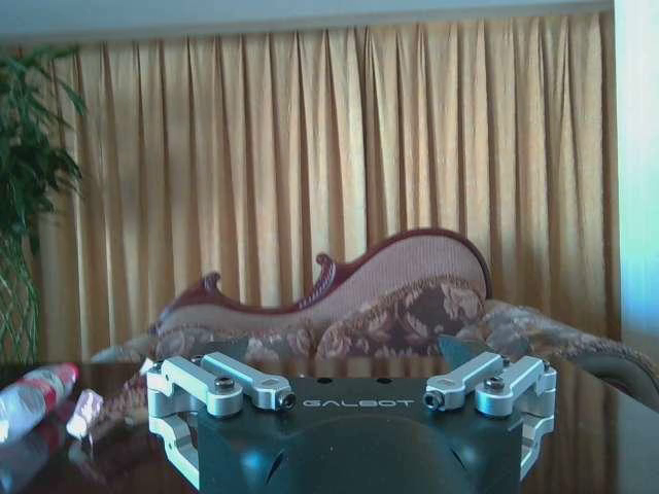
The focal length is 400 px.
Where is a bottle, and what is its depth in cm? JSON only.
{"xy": [26, 400], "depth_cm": 53.7}
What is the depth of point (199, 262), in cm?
259.1
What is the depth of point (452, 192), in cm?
252.5
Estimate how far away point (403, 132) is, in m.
2.522
